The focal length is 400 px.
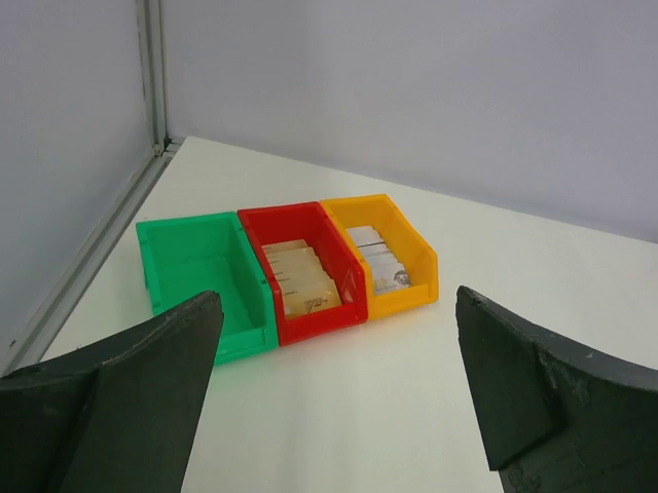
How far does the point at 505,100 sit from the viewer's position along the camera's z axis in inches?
27.58

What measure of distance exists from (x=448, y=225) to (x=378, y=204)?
0.193 m

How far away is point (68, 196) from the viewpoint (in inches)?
20.45

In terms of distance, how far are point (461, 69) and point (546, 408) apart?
69.3 cm

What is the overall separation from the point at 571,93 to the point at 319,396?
0.652 meters

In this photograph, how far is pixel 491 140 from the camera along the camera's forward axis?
75.3 cm

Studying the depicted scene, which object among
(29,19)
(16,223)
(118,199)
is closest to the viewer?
(29,19)

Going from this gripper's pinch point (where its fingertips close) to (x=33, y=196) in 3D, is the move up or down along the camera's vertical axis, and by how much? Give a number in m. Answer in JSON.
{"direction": "up", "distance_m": 0.076}

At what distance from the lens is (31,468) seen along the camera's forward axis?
0.062 m

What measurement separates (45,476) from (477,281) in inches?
25.63

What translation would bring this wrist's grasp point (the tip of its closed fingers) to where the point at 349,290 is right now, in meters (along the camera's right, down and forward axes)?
(0.018, 0.036, 0.370)

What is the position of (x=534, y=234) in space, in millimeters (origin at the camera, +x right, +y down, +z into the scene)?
(396, -25, 792)

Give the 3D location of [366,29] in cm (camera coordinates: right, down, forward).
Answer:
(5.1, -34.6, 63.2)

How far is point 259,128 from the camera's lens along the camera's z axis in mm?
759

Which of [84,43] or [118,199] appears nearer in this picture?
[84,43]

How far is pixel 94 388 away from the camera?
72 mm

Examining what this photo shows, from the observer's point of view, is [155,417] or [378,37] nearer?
[155,417]

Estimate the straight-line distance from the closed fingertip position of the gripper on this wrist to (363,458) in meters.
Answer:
0.334

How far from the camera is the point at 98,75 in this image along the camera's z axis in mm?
533

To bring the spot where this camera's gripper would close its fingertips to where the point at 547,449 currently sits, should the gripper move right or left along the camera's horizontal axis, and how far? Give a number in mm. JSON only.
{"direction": "right", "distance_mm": 43}

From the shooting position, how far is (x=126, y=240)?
1.813ft

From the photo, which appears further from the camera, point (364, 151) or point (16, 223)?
point (364, 151)

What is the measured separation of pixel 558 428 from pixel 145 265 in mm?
424

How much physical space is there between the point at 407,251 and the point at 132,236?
0.394m

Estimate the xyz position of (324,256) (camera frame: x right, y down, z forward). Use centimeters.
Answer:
(-1.4, 1.3, 56.6)

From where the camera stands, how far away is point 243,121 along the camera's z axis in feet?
2.462

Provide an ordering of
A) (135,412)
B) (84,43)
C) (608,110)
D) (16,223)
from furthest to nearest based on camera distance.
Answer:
(608,110) > (84,43) > (16,223) > (135,412)
